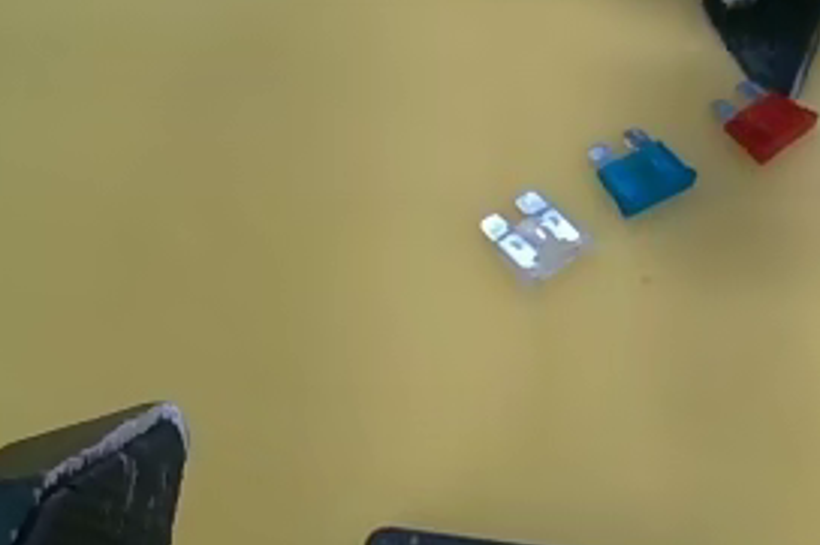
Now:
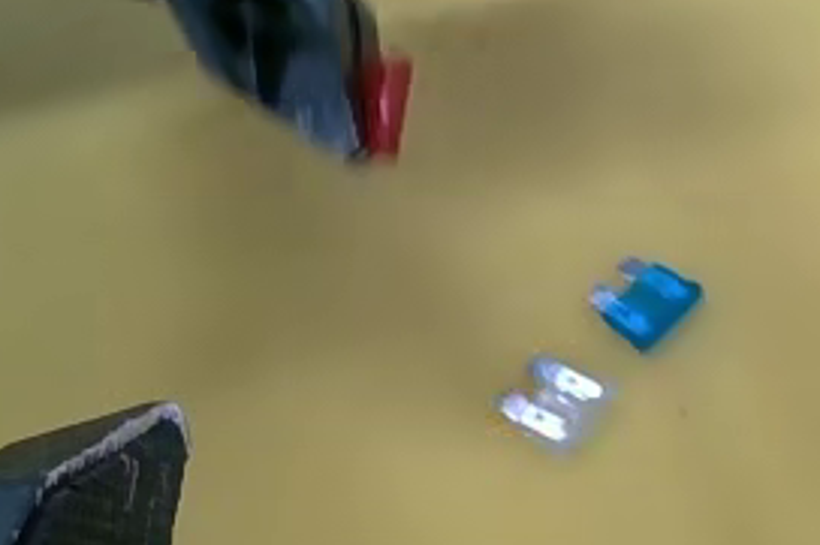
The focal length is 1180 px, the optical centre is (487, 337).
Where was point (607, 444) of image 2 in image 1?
[572, 286]
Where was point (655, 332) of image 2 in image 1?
[642, 202]
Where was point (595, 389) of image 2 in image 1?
[573, 234]
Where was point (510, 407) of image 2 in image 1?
[490, 227]
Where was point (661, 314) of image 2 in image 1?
[652, 188]
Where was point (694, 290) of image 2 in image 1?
[689, 176]
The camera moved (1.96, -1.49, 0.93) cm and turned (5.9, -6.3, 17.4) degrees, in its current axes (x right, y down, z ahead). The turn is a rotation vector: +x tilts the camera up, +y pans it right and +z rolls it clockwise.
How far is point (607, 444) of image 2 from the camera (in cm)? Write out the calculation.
Same point in image 1: (572, 286)
Lens distortion: small
With the camera's turn undone = (572, 286) rotated by (-5.9, 6.3, -17.4) degrees = (701, 363)
Shift in x = 701 - 607 = 94 px
Pixels from centre = 701 - 487 = 214 px
Depth = (focal length * move right - pixels from centre * move ahead) / shift = (1180 * 1.96 - 214 * 0.93) / 94 = (2312.8 - 199.02) / 94 = 2113.78 / 94 = 22.5 cm
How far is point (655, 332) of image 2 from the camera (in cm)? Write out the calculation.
Same point in image 1: (642, 202)
Lens distortion: small
With the camera's turn undone = (642, 202) rotated by (-5.9, 6.3, -17.4) degrees = (743, 261)
Shift in x = 743 - 655 = 88 px
Pixels from centre = 743 - 487 = 256 px
Depth = (focal length * move right - pixels from centre * move ahead) / shift = (1180 * 1.96 - 256 * 0.93) / 88 = (2312.8 - 238.08) / 88 = 2074.72 / 88 = 23.6 cm
